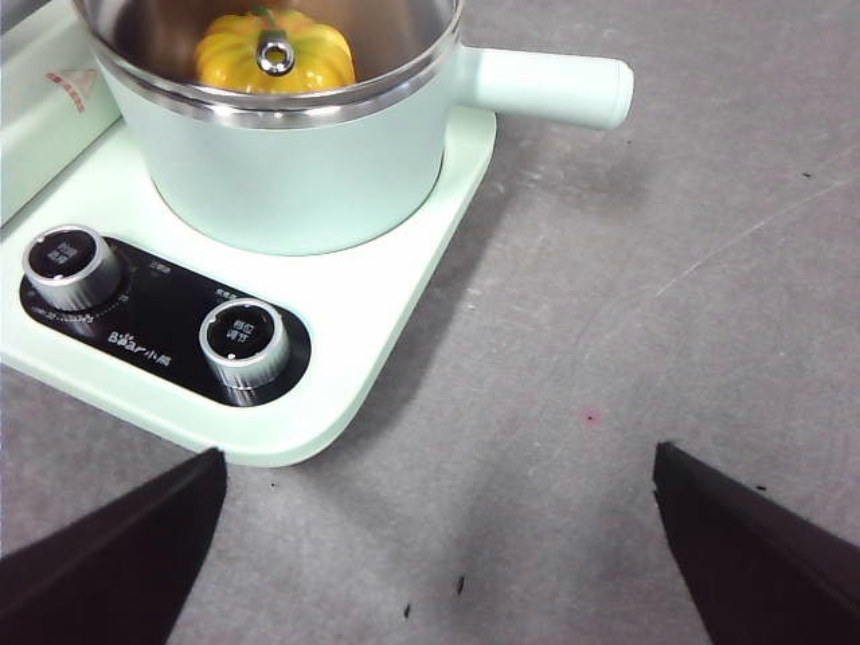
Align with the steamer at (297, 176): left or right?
left
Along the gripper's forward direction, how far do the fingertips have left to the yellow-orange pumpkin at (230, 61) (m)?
0.204
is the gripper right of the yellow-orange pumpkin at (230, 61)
yes
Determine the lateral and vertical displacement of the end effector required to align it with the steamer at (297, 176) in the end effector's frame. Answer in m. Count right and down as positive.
(-0.060, -0.037)
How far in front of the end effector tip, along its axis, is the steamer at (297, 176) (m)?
0.151
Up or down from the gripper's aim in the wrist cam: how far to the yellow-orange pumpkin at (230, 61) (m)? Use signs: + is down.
-0.082
